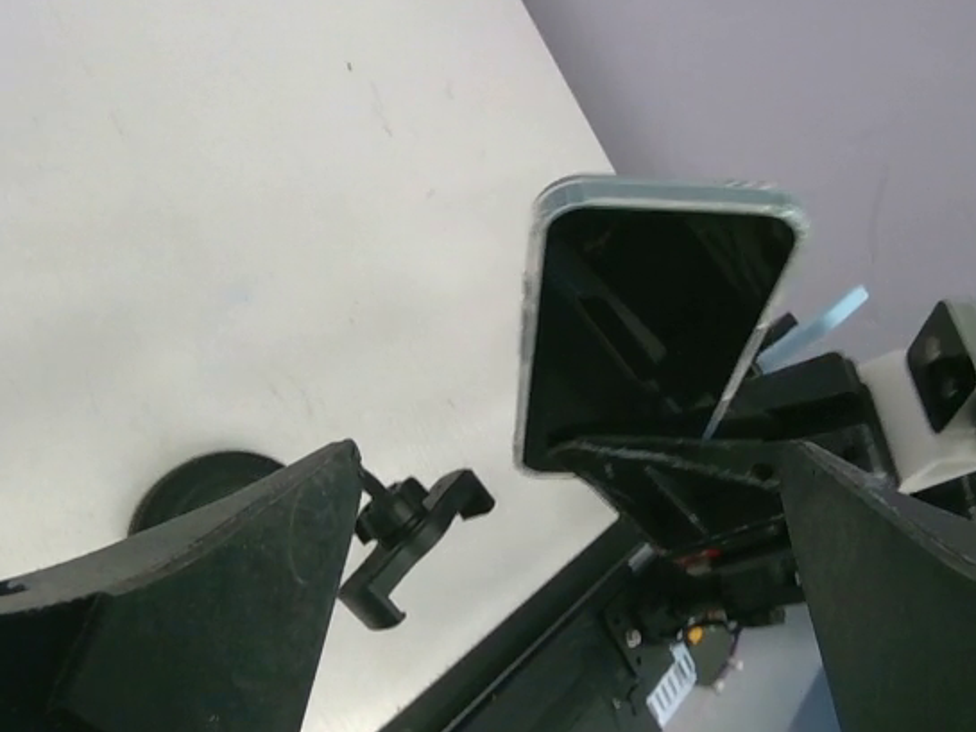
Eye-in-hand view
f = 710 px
- In which lateral direction, left or right, does the phone seen at (x=654, y=337) sit relative to the gripper?
(A) right (B) left
- A
- How far does the hand have to reach forward to get level with the phone seen at (x=654, y=337)?
(A) 4.5cm (B) 6.9cm (C) 10.5cm
- B
